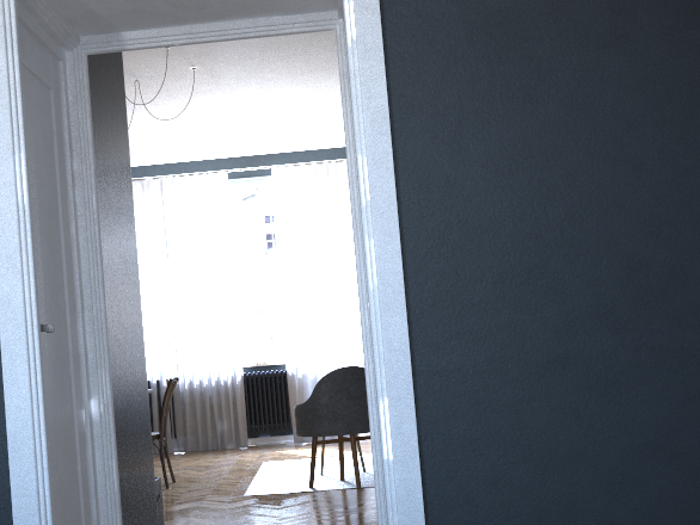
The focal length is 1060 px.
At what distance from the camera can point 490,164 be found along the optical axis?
3083 mm

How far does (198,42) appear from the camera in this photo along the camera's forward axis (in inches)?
160

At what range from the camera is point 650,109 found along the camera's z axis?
3101mm

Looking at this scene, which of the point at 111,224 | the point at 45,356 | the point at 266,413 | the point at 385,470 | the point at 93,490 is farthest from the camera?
the point at 266,413

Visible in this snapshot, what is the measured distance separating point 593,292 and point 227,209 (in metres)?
7.80

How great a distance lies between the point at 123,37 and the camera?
13.2 ft

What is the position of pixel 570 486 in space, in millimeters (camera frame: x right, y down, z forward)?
(617, 631, 3019)

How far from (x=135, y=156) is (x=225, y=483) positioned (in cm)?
411

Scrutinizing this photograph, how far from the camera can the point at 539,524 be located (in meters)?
3.01

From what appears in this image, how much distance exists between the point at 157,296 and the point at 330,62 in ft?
12.2

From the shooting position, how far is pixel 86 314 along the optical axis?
3937 millimetres

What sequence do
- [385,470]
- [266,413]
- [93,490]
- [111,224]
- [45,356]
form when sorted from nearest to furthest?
[385,470] → [45,356] → [93,490] → [111,224] → [266,413]

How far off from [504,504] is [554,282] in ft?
2.11

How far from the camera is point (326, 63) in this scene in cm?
776

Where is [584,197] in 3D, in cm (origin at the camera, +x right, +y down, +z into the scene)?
(66, -18, 308)

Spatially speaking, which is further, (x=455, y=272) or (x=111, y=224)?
(x=111, y=224)

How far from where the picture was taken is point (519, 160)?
3087mm

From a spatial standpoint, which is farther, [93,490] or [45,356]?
[93,490]

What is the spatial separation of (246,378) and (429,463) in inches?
300

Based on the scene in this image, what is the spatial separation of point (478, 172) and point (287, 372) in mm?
7601

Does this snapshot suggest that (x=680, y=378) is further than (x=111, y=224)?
No

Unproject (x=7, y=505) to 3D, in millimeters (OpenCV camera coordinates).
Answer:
(-993, 706, 2988)

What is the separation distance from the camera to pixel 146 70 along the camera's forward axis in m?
7.45
